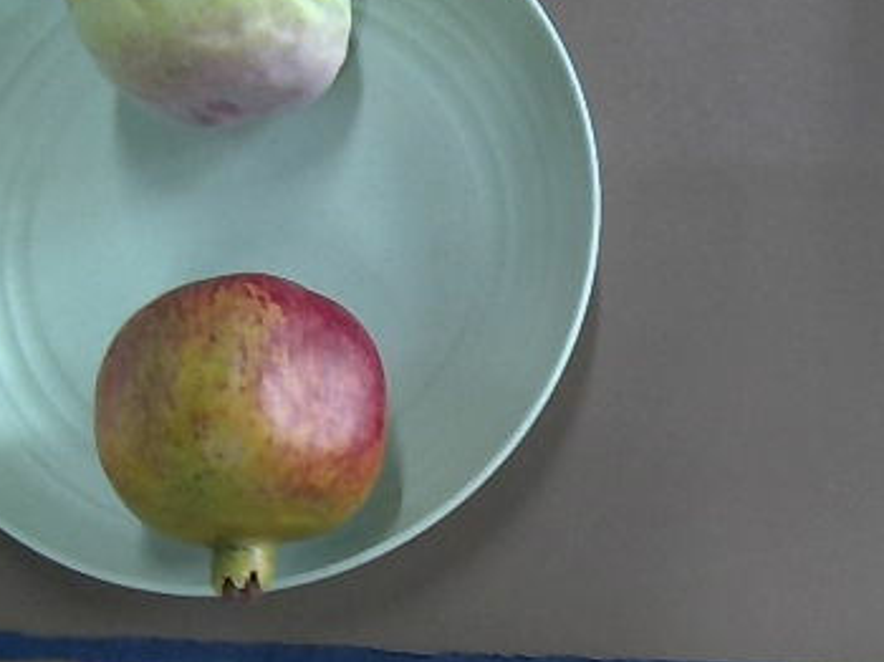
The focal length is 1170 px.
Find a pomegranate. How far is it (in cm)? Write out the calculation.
Location: (243, 385)
Opposite edges: (132, 511), (356, 318)
Span in pixels = sqrt((356 - 132)^2 + (511 - 318)^2) = 296 px
Physical span ≈ 7.8 cm
Depth = focal length * physical span / span in pixels = 1170 * 7.8 / 296 = 30.8 cm
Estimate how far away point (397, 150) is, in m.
0.368
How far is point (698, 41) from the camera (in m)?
0.374
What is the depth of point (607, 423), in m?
0.367
